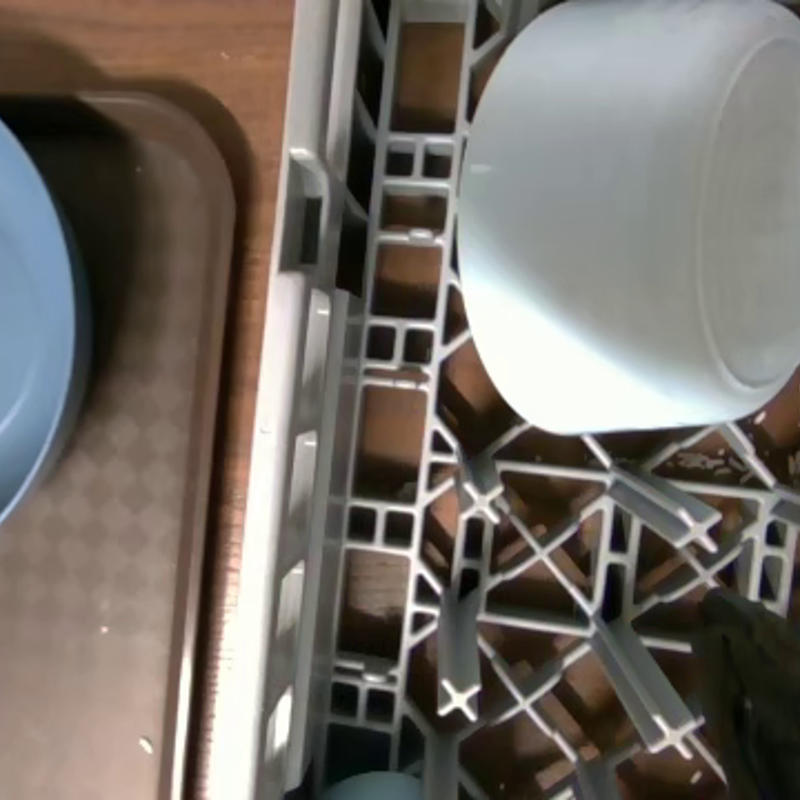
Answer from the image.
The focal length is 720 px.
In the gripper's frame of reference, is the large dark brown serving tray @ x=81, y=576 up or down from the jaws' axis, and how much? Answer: down by 4.8 inches
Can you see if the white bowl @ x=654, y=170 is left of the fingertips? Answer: nope
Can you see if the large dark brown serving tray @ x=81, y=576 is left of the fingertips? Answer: yep
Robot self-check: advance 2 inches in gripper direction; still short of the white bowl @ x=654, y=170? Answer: yep
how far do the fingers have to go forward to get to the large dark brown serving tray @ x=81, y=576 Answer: ~6.7 inches
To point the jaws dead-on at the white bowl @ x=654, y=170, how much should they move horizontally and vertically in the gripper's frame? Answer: right by 2.7 inches, up by 2.0 inches
